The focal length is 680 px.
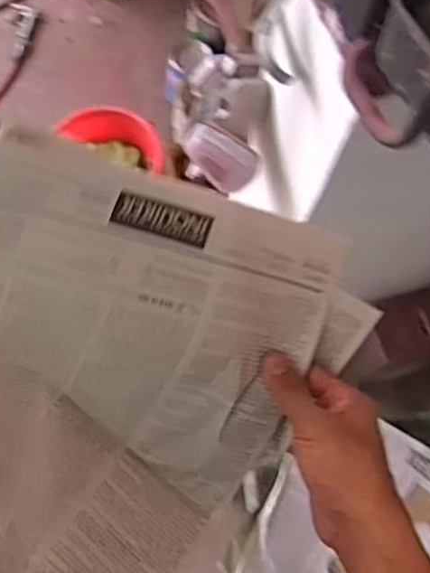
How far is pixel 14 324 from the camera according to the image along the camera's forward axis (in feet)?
1.505

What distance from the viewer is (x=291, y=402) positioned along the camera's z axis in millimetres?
501

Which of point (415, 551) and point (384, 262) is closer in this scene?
point (415, 551)

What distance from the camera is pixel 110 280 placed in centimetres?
45.2

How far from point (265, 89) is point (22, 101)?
974 mm

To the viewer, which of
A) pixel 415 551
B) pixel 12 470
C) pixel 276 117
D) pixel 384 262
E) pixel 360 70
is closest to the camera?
pixel 415 551

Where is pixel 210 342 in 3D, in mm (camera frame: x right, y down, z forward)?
(-5, 41, 492)

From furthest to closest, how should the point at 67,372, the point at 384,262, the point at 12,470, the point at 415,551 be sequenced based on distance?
the point at 384,262 → the point at 12,470 → the point at 67,372 → the point at 415,551

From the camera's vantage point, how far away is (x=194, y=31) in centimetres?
174.1

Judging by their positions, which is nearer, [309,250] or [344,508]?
[344,508]

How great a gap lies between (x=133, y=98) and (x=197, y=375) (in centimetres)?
143.4

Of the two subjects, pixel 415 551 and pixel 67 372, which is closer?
pixel 415 551

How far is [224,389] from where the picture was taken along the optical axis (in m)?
0.514

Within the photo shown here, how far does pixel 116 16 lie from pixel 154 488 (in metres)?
1.671

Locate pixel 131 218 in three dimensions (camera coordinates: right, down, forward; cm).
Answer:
(-5.6, -4.5, 44.2)

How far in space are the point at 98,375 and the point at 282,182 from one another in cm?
59.8

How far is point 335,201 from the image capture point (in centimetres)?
125.8

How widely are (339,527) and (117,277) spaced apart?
220mm

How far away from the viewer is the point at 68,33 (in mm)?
1865

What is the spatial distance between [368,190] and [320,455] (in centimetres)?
85.1

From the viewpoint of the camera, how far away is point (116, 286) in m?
0.455

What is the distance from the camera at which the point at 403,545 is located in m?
0.436

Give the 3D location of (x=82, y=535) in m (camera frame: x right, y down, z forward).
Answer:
(-0.104, 0.194, 0.518)
